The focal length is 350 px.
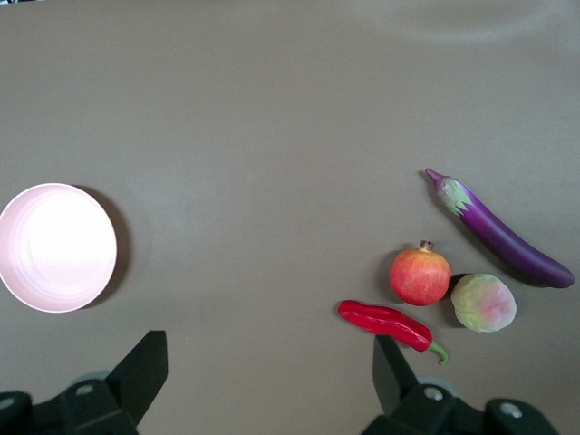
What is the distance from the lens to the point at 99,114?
21.48 inches

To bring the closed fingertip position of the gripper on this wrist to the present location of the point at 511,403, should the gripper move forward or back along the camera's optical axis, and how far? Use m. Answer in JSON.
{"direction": "back", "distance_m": 0.067}

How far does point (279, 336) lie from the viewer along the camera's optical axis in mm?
533

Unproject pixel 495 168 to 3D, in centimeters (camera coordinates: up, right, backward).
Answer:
(7.7, 29.1, -50.1)

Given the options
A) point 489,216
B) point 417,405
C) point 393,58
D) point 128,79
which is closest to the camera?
point 417,405

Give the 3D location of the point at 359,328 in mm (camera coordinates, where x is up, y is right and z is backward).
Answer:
(-160, 99, -524)

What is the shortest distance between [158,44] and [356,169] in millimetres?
359

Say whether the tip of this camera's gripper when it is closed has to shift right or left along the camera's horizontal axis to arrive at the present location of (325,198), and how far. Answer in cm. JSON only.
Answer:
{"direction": "right", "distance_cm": 5.9}

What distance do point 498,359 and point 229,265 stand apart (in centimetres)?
42.1

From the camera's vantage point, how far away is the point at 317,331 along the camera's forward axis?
529 millimetres

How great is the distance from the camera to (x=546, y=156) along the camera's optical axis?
49.5 centimetres

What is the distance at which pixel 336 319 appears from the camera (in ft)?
1.73

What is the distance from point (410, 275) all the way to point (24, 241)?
1.928ft

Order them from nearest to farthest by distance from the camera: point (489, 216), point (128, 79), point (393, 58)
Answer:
point (489, 216) < point (393, 58) < point (128, 79)

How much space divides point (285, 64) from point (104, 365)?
21.54 inches

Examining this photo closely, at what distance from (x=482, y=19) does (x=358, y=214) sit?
12.92 inches

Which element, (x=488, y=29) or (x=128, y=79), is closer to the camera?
(x=488, y=29)

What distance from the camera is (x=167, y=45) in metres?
0.53

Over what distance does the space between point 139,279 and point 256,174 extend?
0.25 metres

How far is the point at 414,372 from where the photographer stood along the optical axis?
519 millimetres

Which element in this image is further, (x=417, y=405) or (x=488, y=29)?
(x=488, y=29)

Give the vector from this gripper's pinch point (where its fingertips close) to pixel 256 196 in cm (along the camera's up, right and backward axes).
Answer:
(10.0, -4.5, -36.6)

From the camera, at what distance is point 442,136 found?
50.6cm

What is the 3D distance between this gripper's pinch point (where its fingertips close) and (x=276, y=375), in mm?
410

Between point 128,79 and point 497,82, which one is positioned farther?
point 128,79

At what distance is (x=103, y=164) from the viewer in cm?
54.7

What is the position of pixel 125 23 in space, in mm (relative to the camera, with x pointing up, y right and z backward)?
(307, -259, -538)
